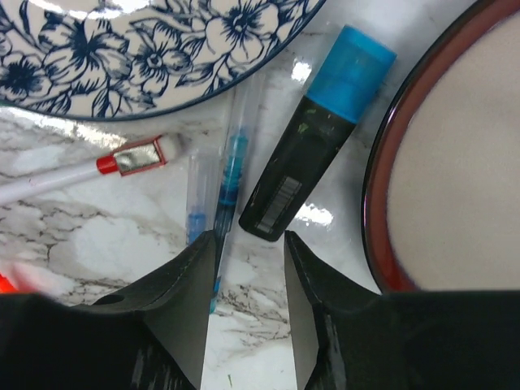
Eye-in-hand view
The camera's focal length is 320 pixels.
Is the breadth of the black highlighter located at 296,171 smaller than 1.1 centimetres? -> no
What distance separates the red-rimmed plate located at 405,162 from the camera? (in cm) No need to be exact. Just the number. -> 15
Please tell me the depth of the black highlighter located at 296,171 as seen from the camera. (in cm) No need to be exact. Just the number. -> 15
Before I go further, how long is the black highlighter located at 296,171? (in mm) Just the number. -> 103
